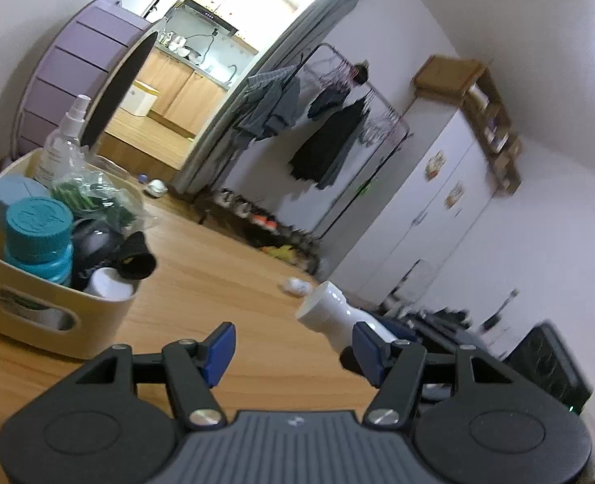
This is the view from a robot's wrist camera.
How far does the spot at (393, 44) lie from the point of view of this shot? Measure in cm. It's roughly 210 centimetres from the lens.
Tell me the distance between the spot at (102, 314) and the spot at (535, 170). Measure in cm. That's roughly 358 centimetres.
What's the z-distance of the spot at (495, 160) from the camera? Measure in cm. It's about 239 centimetres away.
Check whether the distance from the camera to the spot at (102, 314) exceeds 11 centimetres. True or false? True.
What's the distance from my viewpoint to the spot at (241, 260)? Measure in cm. Roughly 52 centimetres from the viewpoint.
